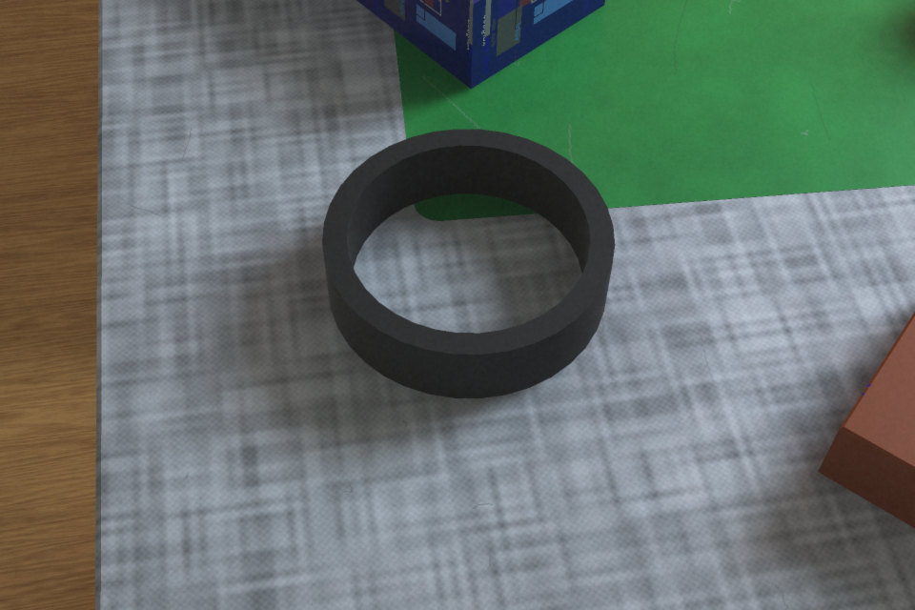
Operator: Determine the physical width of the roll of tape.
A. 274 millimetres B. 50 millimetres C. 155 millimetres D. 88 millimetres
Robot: D
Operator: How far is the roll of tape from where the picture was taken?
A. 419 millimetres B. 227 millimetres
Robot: A
